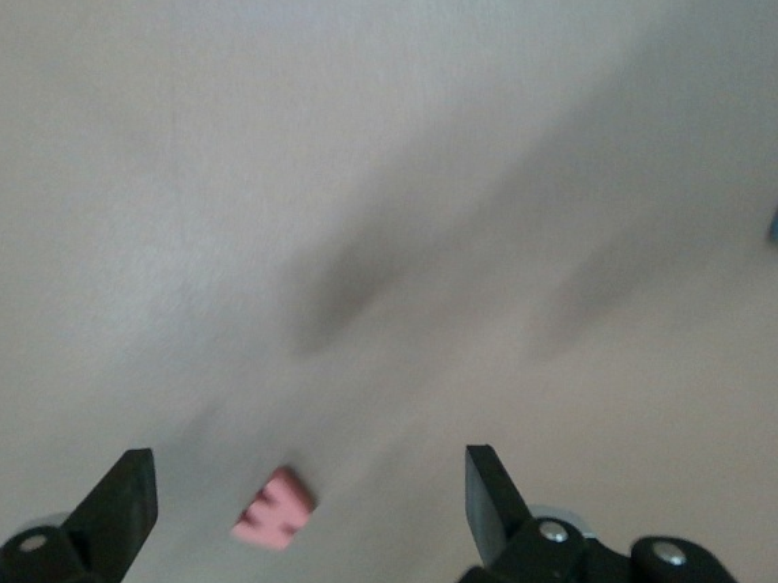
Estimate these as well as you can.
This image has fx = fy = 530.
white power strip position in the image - Not found
